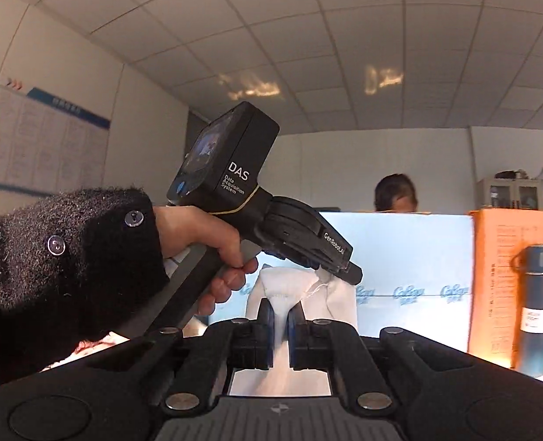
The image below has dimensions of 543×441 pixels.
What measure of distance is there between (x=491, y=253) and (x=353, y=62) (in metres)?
2.821

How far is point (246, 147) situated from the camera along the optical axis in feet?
0.718

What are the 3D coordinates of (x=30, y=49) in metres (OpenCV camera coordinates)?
(-1.843, -1.326, 1.730)

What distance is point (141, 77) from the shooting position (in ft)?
9.770

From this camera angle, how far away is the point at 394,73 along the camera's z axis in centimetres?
288.3

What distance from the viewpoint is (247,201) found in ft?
0.735

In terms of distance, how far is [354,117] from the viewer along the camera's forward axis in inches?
157.58

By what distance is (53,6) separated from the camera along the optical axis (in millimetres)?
1729

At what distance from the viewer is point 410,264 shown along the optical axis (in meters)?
0.538

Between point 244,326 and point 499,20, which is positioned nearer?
point 244,326

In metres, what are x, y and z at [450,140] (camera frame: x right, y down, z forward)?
(2.429, -1.115, 3.900)

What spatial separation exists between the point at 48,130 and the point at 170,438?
2.715 m

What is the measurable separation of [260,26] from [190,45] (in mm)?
686

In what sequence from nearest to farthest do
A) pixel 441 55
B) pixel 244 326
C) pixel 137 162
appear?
1. pixel 244 326
2. pixel 441 55
3. pixel 137 162

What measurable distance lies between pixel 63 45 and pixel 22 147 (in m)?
0.951

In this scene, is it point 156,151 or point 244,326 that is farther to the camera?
point 156,151

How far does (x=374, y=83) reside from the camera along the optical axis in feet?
10.238

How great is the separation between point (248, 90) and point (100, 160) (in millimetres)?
1786

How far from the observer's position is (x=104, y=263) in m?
0.168

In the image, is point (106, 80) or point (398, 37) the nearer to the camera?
point (398, 37)

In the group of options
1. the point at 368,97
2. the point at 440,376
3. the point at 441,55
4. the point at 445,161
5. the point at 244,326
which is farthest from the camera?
the point at 445,161

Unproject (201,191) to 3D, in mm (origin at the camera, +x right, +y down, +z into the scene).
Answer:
(-47, -19, 213)

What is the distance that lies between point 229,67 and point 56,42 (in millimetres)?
1699
